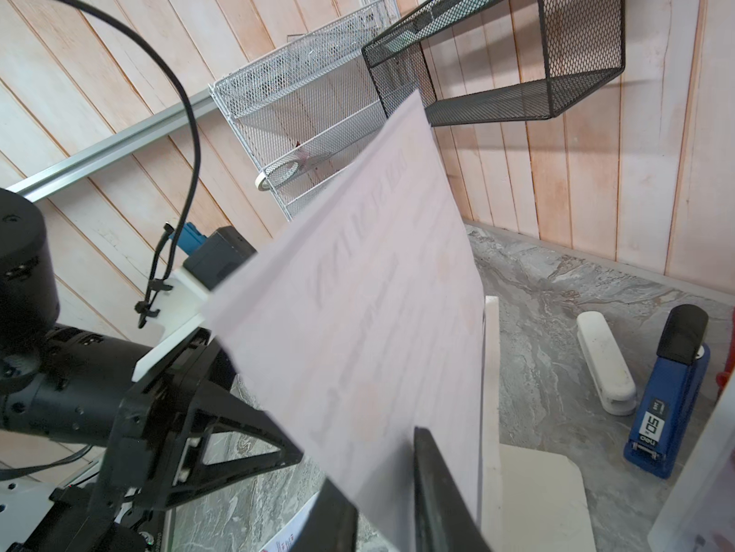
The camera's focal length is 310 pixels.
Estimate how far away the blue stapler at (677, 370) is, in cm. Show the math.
Real size ~ 15.4 cm
Edge pixels: (645, 469), (698, 307)
Apparent size = sqrt((698 - 645)**2 + (469 - 307)**2) = 170 px
Distance = focal length * real size / apparent size = 310 * 15.4 / 170 = 28.1 cm
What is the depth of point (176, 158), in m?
0.545
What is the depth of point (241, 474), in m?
0.191
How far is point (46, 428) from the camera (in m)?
0.165
